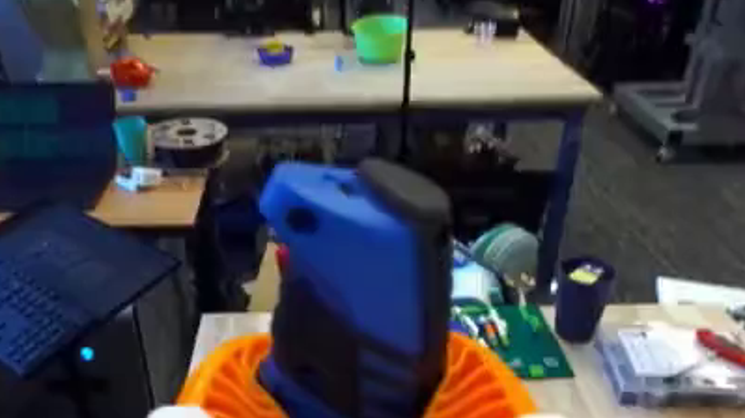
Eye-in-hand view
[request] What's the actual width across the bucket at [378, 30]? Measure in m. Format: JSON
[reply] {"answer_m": 0.175}
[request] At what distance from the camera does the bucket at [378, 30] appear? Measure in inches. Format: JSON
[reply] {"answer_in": 96.4}
